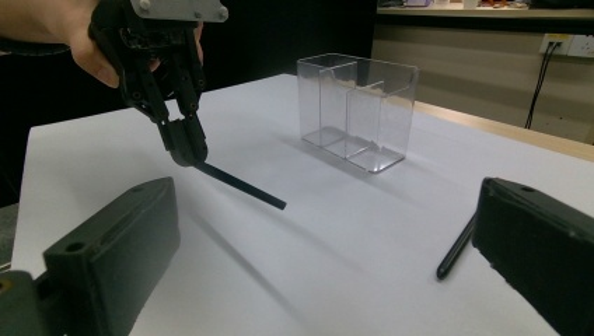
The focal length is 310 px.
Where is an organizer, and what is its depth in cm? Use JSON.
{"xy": [355, 90], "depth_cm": 29.5}
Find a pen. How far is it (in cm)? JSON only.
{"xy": [454, 252], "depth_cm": 21.4}
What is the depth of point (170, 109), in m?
0.529
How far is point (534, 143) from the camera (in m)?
0.405
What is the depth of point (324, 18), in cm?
117.0
